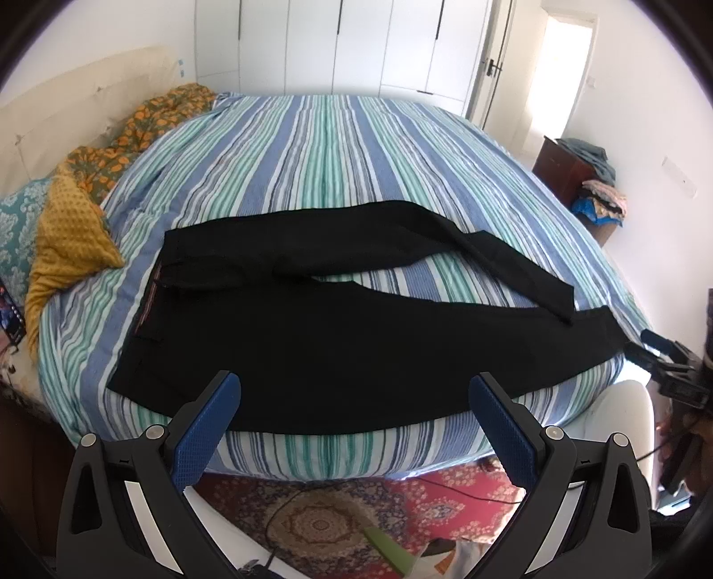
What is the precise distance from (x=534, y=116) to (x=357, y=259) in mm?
3508

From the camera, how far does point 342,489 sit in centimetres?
61.6

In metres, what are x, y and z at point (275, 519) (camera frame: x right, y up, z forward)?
(-0.210, -0.607, 0.533)

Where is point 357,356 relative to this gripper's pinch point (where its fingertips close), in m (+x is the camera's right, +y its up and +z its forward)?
(0.005, -0.043, 0.213)

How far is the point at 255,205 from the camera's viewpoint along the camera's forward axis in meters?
0.559

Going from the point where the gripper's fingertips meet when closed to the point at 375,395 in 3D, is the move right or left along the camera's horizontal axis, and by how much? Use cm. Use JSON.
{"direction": "right", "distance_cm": 2.7}

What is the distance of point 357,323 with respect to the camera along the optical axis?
378 mm

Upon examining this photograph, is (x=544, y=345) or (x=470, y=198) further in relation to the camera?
(x=470, y=198)

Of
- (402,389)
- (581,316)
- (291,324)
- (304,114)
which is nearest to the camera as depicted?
(402,389)

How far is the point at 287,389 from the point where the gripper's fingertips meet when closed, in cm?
20.5

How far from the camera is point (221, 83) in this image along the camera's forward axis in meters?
1.648

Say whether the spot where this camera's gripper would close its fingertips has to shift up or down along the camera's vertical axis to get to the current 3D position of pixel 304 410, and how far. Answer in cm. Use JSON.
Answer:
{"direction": "down", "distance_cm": 9.7}

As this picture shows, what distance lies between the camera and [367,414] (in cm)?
29.1

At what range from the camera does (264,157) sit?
719 millimetres

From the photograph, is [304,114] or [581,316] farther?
[304,114]

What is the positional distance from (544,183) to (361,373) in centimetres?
229.6

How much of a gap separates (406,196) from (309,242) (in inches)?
11.73

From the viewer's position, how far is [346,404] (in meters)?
0.299

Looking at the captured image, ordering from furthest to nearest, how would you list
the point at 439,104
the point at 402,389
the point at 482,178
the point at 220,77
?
the point at 439,104 → the point at 220,77 → the point at 482,178 → the point at 402,389

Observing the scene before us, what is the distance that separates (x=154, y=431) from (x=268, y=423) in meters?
0.235

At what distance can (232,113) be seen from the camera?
1041 mm

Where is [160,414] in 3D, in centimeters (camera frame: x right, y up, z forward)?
(-24.2, -15.0, 25.8)

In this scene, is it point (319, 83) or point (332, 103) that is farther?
point (319, 83)

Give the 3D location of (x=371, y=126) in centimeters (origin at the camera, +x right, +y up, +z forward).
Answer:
(7.8, 71.5, 100.4)

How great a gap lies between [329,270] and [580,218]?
214.2 cm

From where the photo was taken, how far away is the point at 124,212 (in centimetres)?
50.4

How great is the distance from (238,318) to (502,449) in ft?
1.184
